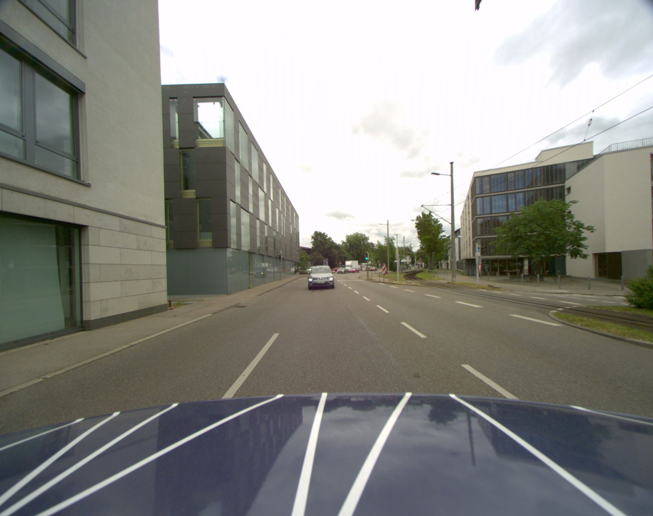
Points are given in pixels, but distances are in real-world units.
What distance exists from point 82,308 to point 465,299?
14.2 meters

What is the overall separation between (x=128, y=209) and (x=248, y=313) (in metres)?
5.26

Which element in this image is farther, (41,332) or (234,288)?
(234,288)

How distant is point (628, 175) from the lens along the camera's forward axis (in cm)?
2162

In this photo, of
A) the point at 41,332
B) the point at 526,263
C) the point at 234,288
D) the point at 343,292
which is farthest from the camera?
the point at 526,263

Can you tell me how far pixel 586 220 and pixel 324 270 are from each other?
2706 cm

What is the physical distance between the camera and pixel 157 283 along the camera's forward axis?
9.14 metres

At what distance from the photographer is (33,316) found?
555 cm

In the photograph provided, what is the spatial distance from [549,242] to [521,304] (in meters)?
15.6

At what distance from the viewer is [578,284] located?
19.2m

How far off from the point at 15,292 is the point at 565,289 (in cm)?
2574

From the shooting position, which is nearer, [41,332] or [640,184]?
[41,332]

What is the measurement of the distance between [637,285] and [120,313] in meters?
16.9

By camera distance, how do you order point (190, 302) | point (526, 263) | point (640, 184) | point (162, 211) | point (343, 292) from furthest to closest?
point (526, 263) → point (640, 184) → point (343, 292) → point (190, 302) → point (162, 211)

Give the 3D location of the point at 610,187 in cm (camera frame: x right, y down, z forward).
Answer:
(2459, -603, 2203)

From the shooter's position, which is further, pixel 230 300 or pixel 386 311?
pixel 230 300

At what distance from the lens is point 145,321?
8313mm

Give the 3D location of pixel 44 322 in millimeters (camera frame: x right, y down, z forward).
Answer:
(-6639, 1523, 5751)

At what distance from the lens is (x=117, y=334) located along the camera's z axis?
6728 millimetres

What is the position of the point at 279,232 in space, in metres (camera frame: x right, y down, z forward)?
(-6.14, -3.24, 32.44)

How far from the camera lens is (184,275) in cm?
1581

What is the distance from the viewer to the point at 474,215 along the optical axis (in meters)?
36.0

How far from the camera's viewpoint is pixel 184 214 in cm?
1578
